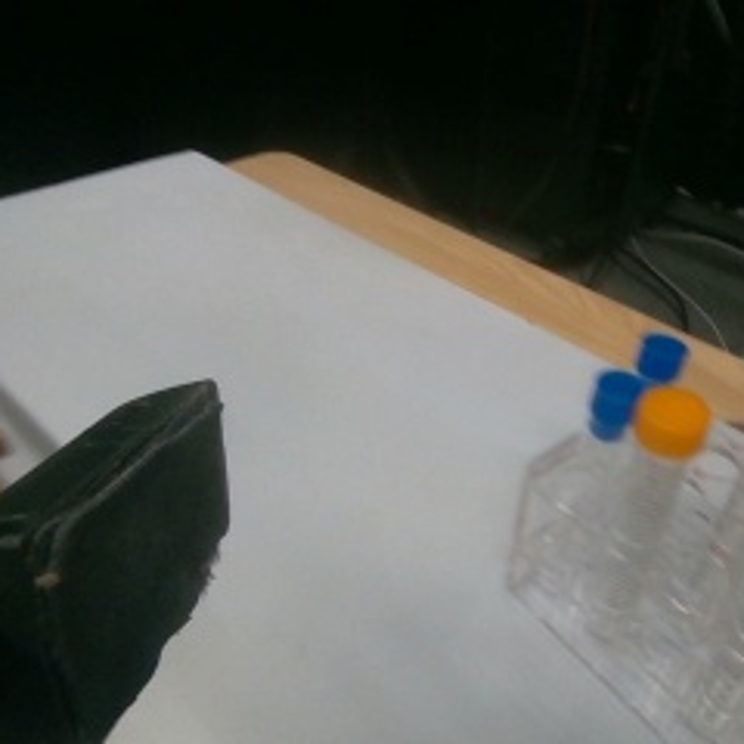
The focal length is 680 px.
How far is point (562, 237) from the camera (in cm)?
172.0
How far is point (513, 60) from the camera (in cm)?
141.8
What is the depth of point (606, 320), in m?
0.49
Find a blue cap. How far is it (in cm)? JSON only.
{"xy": [618, 385], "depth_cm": 20.9}
